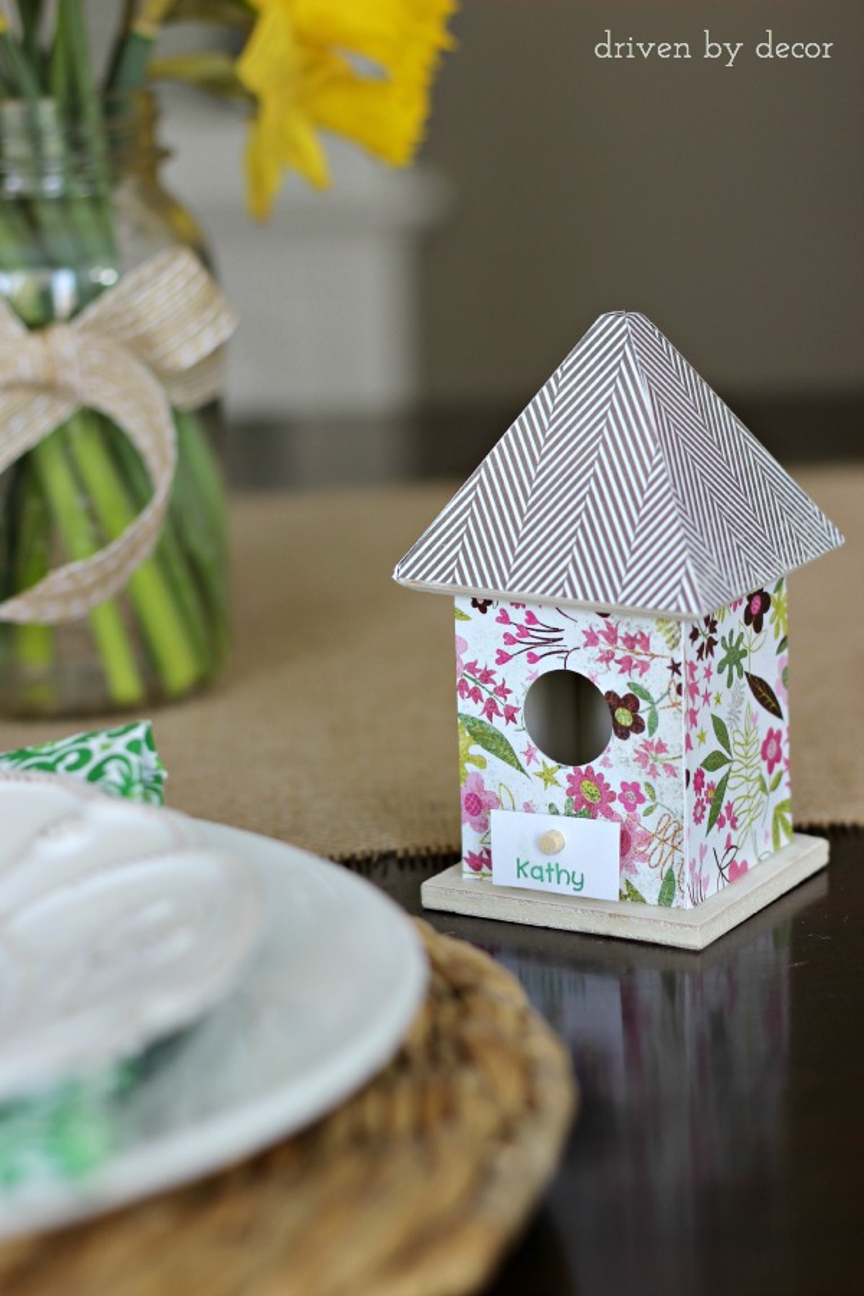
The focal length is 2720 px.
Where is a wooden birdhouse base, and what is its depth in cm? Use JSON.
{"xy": [625, 910], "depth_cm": 53.4}
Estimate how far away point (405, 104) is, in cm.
69.7
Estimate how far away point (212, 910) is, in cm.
41.0
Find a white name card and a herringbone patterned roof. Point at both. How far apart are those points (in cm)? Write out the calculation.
White name card: at (556, 854), depth ≈ 54.1 cm
Herringbone patterned roof: at (622, 493), depth ≈ 51.8 cm
Offset in the image plane ≈ 7.2 cm
Depth offset = 54.1 - 51.8 = 2.3 cm
Distance = √(offset in the image plane² + depth offset²) = √(7.2² + 2.3²) = 7.6 cm
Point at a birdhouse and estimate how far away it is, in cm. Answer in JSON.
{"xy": [624, 653], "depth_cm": 52.9}
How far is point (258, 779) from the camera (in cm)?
65.4
